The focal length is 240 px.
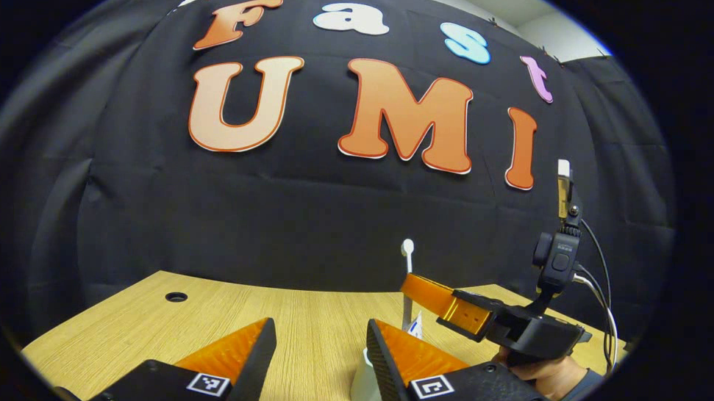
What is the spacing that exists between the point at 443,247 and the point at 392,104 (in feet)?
1.52

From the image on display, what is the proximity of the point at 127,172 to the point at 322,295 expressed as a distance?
739 millimetres

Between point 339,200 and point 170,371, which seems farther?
point 339,200

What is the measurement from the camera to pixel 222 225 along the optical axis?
53.1 cm

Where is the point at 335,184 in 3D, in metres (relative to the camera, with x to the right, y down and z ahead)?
(-0.052, -0.044, 0.575)

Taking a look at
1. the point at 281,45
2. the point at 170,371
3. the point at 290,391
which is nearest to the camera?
the point at 170,371

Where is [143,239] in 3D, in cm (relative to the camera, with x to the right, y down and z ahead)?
(-62.6, 11.7, 47.5)

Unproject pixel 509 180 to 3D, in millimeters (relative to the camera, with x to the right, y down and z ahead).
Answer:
(510, -86, 658)

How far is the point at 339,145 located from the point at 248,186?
0.834ft

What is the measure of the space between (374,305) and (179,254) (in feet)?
1.84

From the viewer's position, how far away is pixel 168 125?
0.48m

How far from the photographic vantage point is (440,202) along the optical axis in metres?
0.62

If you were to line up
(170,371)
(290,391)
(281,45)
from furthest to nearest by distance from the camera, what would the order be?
(281,45) → (290,391) → (170,371)

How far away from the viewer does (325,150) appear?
56.4cm

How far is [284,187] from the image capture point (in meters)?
0.56

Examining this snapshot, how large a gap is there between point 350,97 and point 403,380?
632mm

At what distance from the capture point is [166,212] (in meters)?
0.49

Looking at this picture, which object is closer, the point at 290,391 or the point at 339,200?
the point at 290,391

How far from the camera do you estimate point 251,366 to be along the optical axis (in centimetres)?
7.3

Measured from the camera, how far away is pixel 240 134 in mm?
522

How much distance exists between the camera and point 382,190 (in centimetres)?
59.7

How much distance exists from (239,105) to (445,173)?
0.59 m

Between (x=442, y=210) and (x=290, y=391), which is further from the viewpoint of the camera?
(x=442, y=210)
